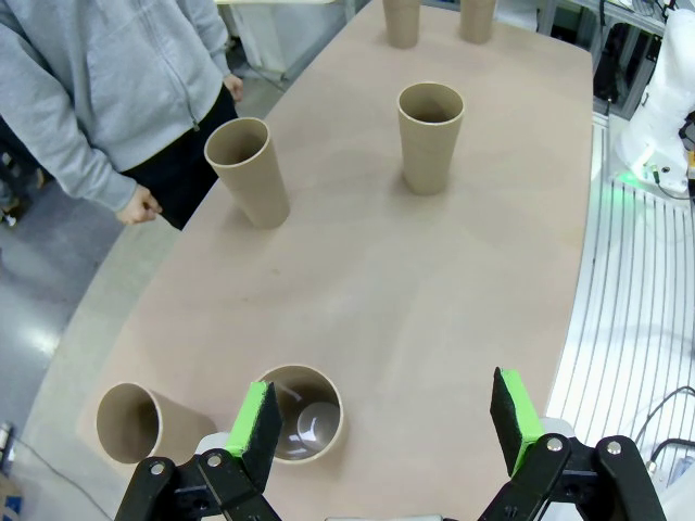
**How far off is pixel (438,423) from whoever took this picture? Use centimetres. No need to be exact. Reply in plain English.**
Looking through the camera, pixel (438,423) is about 45 cm away.

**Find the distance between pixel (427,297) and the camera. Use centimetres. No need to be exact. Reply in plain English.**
The estimated depth of pixel (427,297) from the camera is 52 cm.

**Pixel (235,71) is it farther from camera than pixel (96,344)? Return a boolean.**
True

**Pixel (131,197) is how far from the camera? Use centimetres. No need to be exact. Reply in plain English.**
In camera coordinates, pixel (131,197) has a depth of 68 cm.

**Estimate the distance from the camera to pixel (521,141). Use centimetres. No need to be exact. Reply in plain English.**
The estimated depth of pixel (521,141) from the camera is 63 cm.

